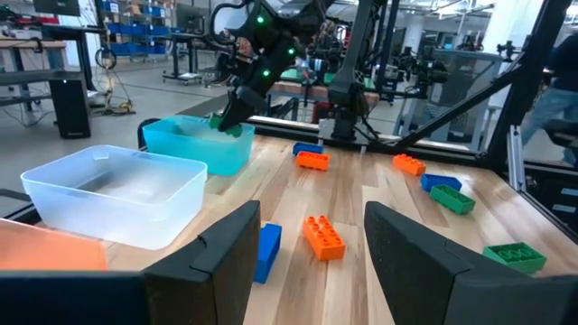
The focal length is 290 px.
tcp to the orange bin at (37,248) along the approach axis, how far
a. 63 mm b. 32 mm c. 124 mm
c.
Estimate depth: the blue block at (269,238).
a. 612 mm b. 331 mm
b.
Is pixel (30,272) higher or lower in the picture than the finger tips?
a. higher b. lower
b.
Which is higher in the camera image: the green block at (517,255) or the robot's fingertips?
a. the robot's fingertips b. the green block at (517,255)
a.
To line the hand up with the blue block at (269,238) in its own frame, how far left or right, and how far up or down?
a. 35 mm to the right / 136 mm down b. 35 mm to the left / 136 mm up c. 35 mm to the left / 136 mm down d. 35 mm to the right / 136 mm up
c.
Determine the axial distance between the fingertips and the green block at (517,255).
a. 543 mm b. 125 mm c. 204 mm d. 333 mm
c.
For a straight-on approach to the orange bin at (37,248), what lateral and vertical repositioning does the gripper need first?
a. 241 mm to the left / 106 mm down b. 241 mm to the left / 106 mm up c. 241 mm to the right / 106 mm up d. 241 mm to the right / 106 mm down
a.
